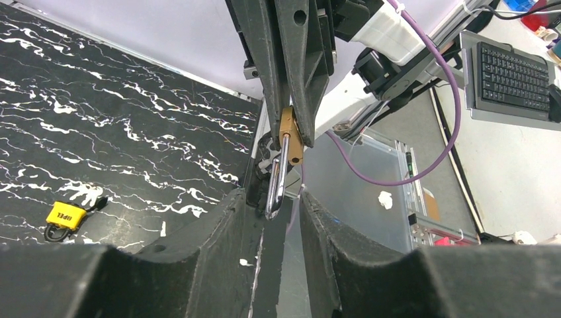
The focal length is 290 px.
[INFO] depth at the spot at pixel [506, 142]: 2252 millimeters
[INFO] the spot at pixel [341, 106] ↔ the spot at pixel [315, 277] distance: 489 millimeters
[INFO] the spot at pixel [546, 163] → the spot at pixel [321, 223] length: 2617 millimeters
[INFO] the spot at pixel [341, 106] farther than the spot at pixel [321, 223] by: 443 millimeters
